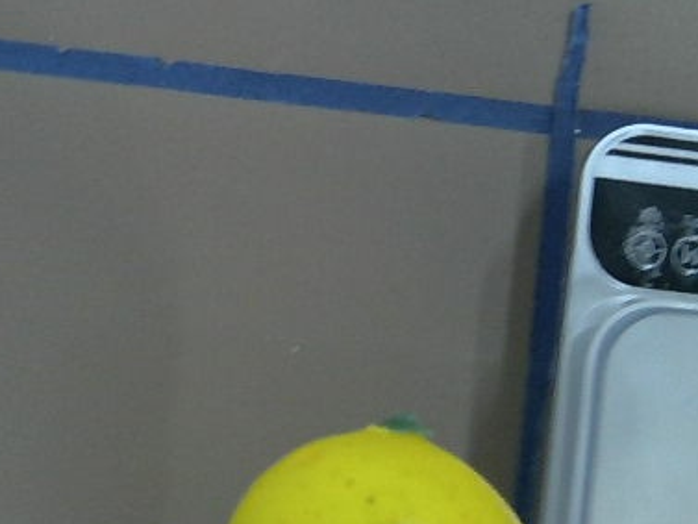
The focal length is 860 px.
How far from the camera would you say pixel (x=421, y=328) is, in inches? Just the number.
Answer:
11.2
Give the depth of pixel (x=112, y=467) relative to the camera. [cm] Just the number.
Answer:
27.7
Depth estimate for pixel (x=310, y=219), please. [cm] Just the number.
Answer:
28.2
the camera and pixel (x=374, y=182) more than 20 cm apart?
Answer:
yep
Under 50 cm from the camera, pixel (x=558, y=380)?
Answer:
yep
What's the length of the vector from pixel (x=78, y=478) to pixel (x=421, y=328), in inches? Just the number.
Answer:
4.8
